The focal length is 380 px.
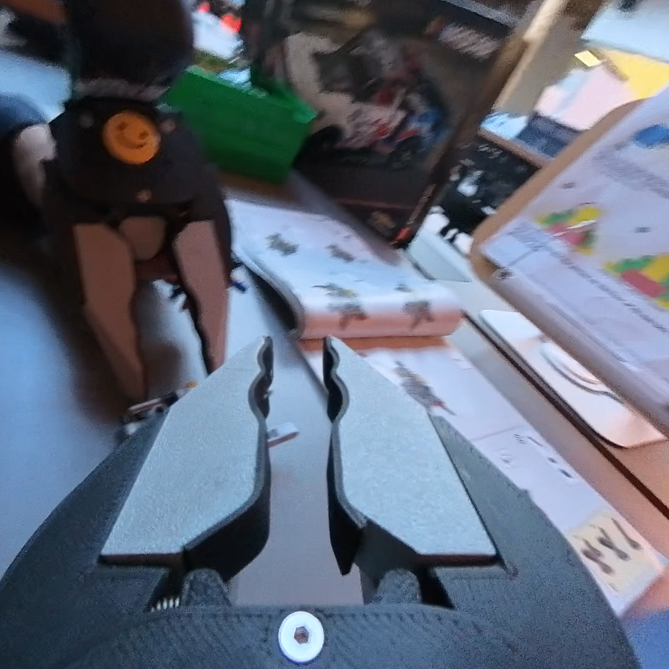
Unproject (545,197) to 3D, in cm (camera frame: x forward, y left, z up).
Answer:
(46.2, -22.8, 14.5)

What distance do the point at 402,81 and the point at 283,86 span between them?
0.695 feet

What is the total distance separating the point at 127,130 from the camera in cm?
20.4

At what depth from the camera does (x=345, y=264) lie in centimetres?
45.9

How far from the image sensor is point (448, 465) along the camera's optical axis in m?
0.081

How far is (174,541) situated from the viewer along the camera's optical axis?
0.059 m

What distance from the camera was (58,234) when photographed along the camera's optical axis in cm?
18.4

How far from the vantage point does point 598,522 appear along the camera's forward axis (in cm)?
29.2

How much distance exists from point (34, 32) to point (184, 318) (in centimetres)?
66.0

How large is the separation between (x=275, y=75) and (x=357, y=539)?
0.783m

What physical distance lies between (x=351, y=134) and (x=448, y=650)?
667mm

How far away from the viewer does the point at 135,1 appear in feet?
0.448

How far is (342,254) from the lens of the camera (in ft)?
1.613

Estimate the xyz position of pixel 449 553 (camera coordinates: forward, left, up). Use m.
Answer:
(0.062, -0.019, -0.038)

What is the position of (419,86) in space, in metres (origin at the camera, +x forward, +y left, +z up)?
(0.547, -0.105, 0.315)

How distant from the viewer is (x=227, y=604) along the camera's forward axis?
0.167 ft
